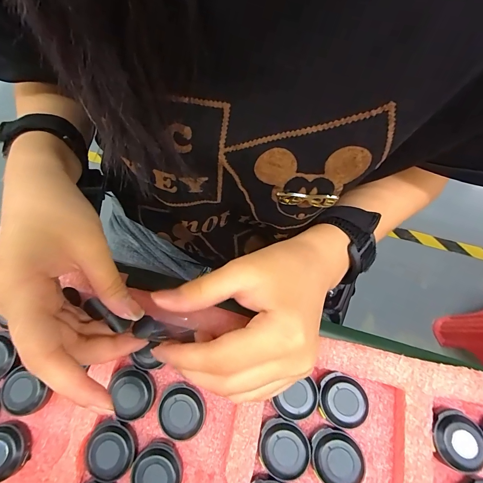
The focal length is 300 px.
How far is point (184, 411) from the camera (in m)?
0.178
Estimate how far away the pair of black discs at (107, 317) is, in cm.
17.4
